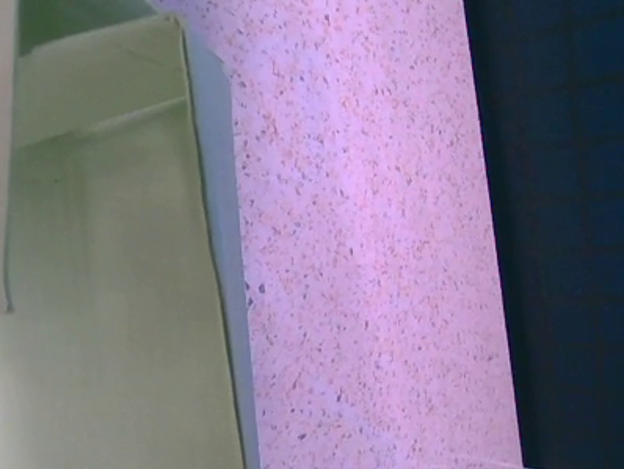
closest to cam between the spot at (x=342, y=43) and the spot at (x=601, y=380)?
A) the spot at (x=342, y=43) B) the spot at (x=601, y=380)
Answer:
A
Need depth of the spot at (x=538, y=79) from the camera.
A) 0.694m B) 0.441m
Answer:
B
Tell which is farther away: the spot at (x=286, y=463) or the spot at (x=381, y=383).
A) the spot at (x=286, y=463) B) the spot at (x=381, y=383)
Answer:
B
